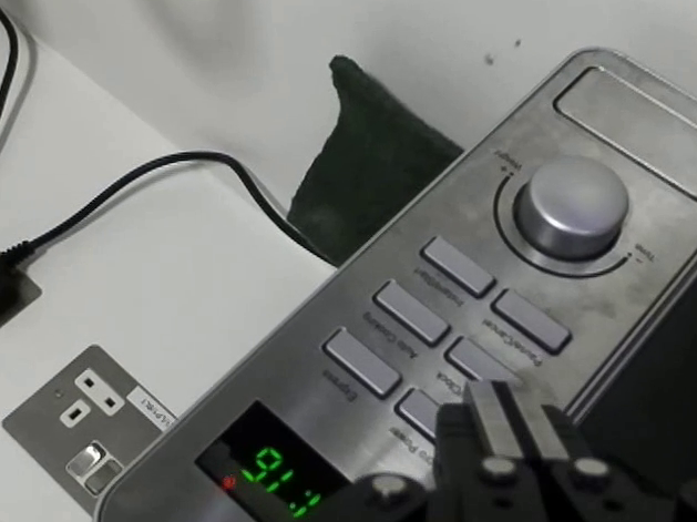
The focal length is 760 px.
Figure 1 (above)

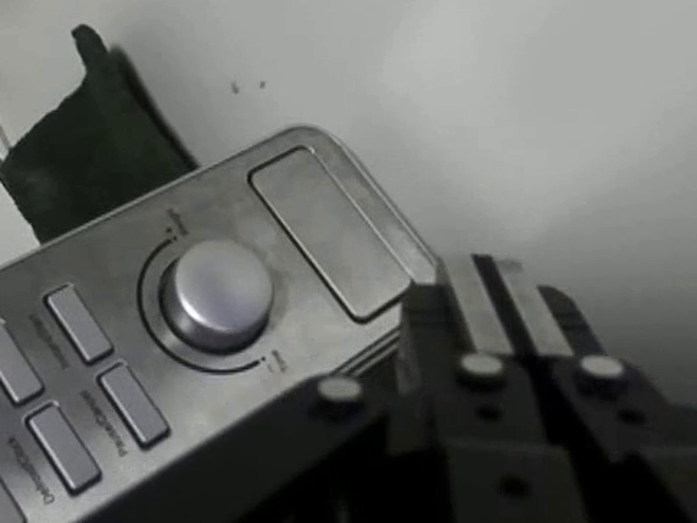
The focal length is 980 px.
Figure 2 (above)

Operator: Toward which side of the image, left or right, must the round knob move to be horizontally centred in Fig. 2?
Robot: right
